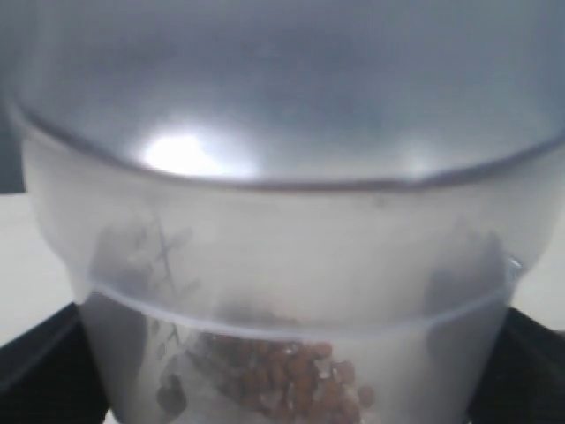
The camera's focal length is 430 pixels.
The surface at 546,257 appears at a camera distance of 39.6 centimeters.
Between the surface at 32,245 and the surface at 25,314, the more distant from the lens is the surface at 32,245.
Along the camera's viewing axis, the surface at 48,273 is 29.1 centimeters out.
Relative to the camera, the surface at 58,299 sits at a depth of 27.3 centimeters.
